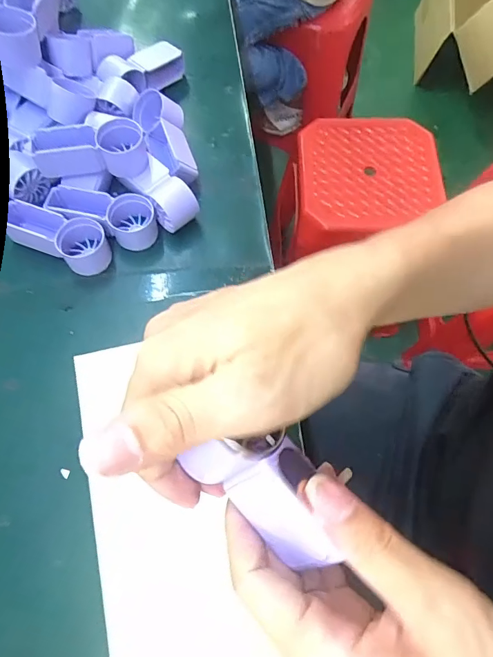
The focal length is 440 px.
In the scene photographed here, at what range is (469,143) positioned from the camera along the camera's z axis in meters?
1.699

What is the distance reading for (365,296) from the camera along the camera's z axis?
18.2 cm

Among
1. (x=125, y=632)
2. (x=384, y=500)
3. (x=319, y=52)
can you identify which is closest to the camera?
(x=125, y=632)

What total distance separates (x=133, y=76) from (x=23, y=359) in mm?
301

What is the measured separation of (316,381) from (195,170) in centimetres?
30.6

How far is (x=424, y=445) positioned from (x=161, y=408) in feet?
1.247

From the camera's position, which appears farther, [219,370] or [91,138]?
[91,138]

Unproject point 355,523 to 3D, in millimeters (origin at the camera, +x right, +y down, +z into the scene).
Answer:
(45, 80, 180)

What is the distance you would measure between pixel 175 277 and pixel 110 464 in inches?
10.14

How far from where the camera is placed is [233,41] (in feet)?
1.710

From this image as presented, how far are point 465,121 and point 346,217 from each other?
121.0cm

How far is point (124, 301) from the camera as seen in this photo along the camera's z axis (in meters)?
0.379

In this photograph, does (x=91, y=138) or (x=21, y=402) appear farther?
(x=91, y=138)

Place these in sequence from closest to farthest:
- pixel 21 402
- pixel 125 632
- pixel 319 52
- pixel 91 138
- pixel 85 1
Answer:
1. pixel 125 632
2. pixel 21 402
3. pixel 91 138
4. pixel 85 1
5. pixel 319 52

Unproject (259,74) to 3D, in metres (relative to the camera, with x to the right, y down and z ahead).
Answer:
(0.031, -0.625, 1.069)

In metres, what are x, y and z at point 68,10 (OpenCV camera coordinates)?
(-0.215, -0.384, 0.526)

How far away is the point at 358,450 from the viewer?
1.546 ft

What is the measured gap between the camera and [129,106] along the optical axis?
433mm

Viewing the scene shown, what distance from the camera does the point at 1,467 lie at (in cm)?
32.2

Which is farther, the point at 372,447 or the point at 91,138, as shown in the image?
the point at 372,447

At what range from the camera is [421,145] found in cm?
86.1

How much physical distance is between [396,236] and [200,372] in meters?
0.126

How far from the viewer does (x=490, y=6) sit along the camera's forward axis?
1.293 metres
